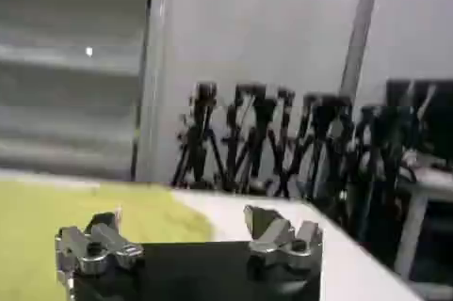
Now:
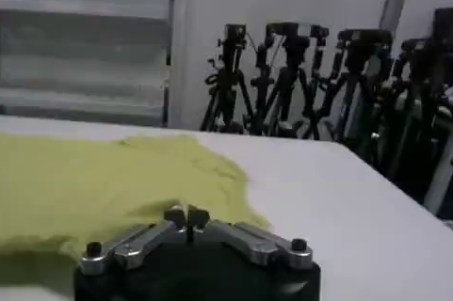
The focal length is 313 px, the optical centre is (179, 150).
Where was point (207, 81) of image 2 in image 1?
[178, 137]
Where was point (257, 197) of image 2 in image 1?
hidden
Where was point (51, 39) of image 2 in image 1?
[22, 89]
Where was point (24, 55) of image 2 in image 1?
out of view
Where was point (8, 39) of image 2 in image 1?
out of view
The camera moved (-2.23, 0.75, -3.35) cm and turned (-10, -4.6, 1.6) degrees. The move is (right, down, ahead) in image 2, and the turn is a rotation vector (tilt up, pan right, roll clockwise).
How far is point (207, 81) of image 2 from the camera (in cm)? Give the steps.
In image 1: (178, 137)
Lens distortion: small
Without the rotation = (178, 137) rotated by (10, 4.6, -1.6) degrees = (202, 81)
Disparity in x = 202 − 207 = -5 px, too small to triangulate
Depth by eye ≈ 147.5 cm
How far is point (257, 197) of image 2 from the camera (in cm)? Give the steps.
In image 1: hidden, so can't triangulate
Depth by eye ≈ 49.0 cm
